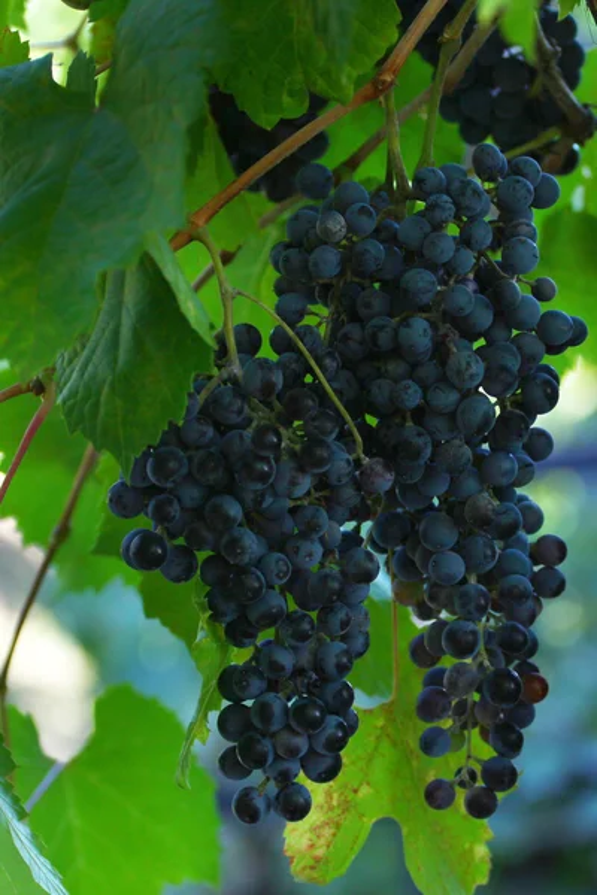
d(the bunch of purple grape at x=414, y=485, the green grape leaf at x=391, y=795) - 16.1cm.
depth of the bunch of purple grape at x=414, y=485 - 56.2cm.
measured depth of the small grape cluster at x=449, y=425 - 55.2cm.
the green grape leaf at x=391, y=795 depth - 66.7cm.
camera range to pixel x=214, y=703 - 55.4cm.
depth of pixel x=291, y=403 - 54.3cm.
